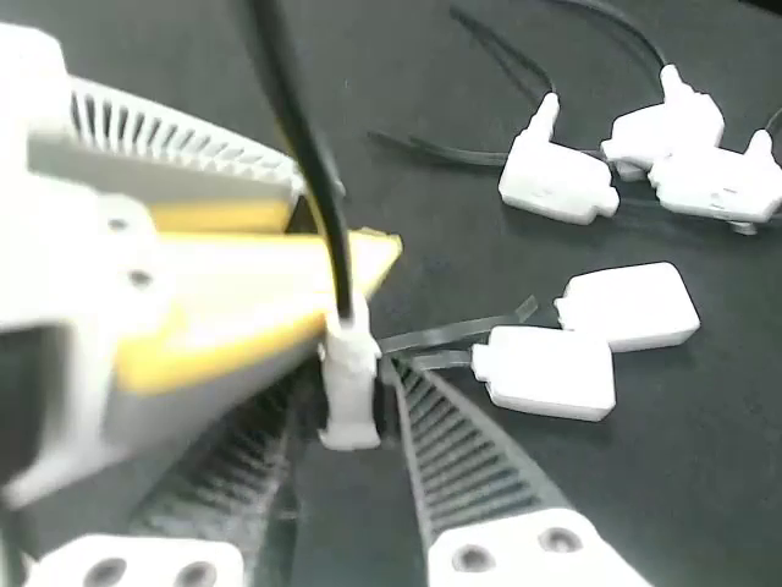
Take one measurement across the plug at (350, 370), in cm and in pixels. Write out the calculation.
True size ~ 1.2 cm
Endpoints: (321, 370), (376, 370)
Apparent size = 376 - 321 = 55 px
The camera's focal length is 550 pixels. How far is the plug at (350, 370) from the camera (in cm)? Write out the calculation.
Distance from the camera = focal length * true size / apparent size = 550 * 1.2 / 55 = 12.0 cm
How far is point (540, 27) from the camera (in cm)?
36.7
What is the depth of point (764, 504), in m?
0.22
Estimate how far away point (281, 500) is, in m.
0.09
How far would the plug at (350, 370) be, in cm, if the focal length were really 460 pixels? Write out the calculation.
Distance from the camera = focal length * true size / apparent size = 460 * 1.2 / 55 = 10.0 cm
